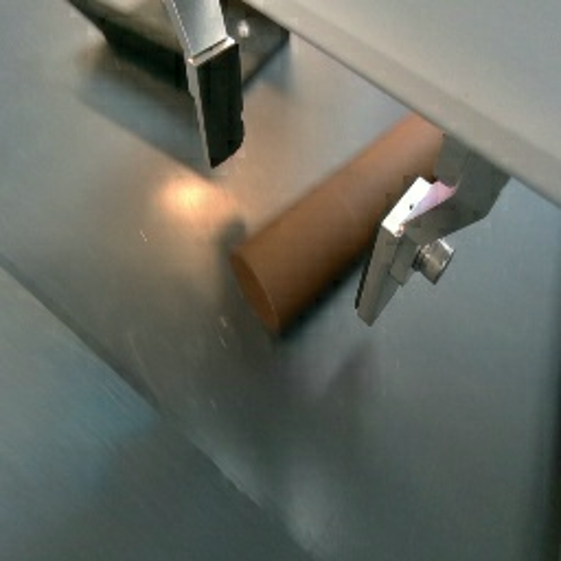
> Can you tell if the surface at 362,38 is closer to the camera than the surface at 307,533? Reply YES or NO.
YES
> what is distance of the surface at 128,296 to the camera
6.2 inches
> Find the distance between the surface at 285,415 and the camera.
5.3 inches
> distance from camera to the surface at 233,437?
5.1 inches
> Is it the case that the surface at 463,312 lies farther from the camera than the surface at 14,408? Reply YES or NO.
YES
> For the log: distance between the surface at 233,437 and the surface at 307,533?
1.4 inches
